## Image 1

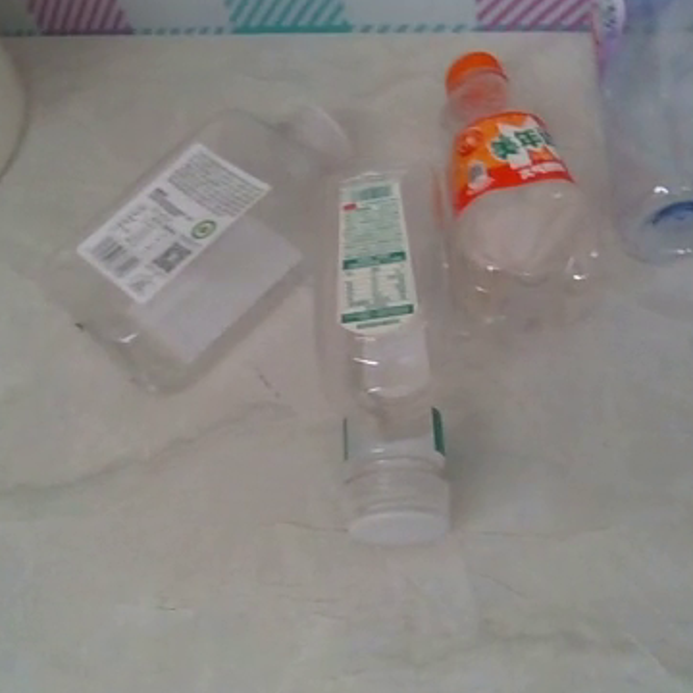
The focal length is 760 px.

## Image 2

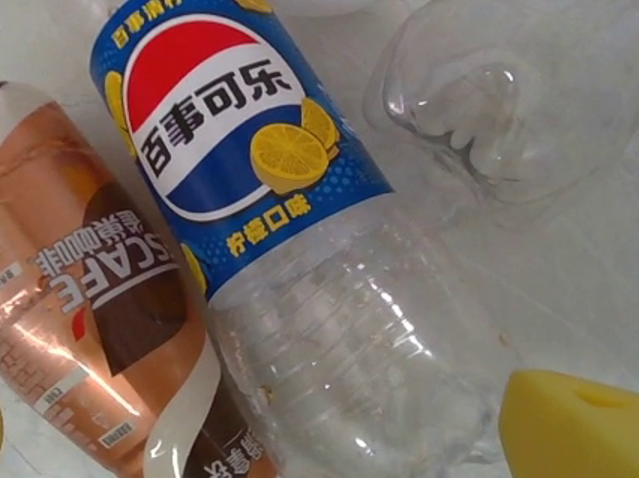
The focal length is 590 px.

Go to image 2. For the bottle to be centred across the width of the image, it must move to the right.
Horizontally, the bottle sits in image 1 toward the right.
